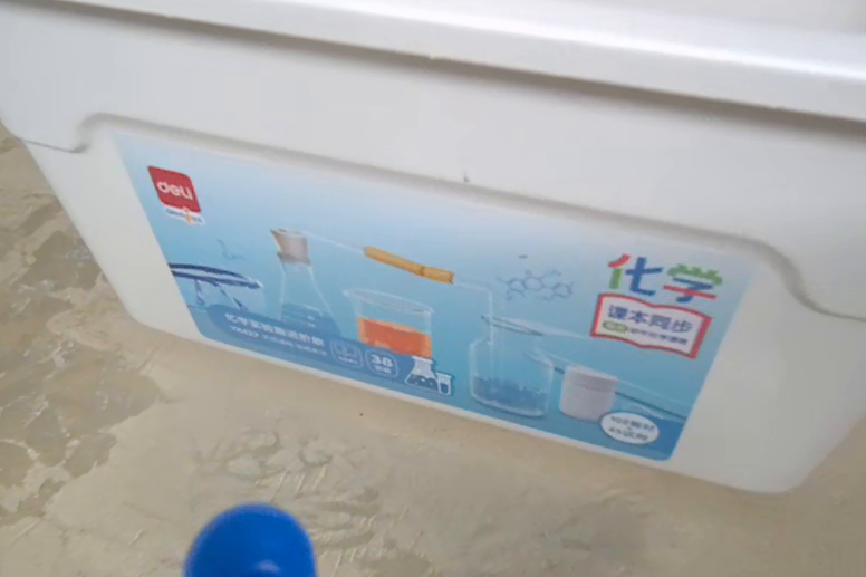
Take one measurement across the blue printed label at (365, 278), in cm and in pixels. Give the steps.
True size ~ 18.0 cm
Edge pixels: (150, 227), (711, 361)
Size in pixels = sqrt((711 - 150)**2 + (361 - 227)**2) = 577 px
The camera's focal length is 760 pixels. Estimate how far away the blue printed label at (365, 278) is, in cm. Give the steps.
Distance = focal length * true size / size in pixels = 760 * 18.0 / 577 = 23.7 cm
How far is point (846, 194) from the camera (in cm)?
15.5
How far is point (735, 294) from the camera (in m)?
0.188
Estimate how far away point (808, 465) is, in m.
0.240
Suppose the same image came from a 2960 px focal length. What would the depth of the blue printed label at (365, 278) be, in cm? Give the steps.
Distance = focal length * true size / size in pixels = 2960 * 18.0 / 577 = 92.3 cm
